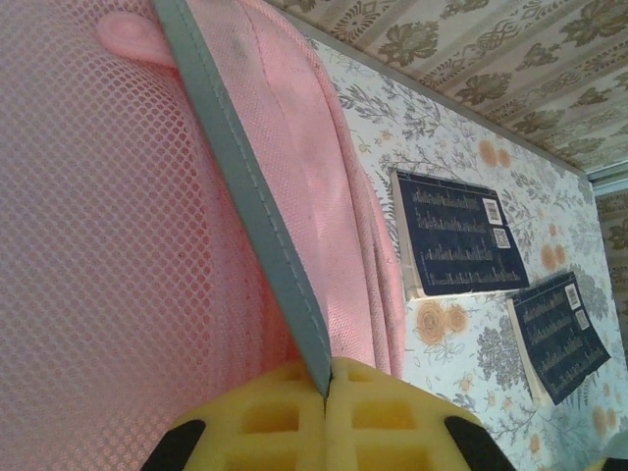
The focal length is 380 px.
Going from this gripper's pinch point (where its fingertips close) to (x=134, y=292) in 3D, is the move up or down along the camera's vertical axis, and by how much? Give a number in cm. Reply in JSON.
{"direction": "up", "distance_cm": 1.8}

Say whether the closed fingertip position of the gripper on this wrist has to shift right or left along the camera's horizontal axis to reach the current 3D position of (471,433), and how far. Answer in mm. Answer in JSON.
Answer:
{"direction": "right", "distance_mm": 22}

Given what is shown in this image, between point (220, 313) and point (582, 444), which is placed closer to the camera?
point (220, 313)

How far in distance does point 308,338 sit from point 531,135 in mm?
673

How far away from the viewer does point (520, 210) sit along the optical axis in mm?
536

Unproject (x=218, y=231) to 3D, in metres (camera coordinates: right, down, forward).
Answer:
(-0.029, -0.002, 0.113)

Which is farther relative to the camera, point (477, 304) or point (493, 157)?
point (493, 157)

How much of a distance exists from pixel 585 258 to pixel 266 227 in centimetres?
70.6

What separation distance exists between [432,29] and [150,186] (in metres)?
0.41

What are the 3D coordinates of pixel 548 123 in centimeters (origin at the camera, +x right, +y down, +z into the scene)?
(35.7, -17.5, 58.7)

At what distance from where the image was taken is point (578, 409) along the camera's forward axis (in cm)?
51.1

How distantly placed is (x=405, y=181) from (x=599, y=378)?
1.488 ft

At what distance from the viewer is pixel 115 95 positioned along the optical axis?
0.11m

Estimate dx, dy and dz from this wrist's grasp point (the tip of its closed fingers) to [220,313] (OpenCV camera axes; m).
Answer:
(-0.030, -0.012, 0.019)

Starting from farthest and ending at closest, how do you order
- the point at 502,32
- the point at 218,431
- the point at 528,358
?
the point at 528,358 → the point at 502,32 → the point at 218,431

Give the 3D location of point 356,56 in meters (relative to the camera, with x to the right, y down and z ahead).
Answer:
(0.044, -0.202, 0.429)

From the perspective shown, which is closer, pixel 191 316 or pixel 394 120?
pixel 191 316

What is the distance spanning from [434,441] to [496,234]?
0.45 m

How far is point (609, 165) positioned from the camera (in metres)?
0.72

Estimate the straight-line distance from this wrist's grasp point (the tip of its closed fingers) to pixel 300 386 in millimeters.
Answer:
20

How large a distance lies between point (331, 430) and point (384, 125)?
0.39 meters

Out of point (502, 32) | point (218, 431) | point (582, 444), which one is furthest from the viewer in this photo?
point (582, 444)

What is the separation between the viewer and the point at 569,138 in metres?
0.63

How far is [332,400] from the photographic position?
0.07 metres

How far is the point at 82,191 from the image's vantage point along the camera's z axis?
0.348 feet

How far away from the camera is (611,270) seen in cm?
72.7

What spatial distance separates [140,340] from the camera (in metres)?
0.11
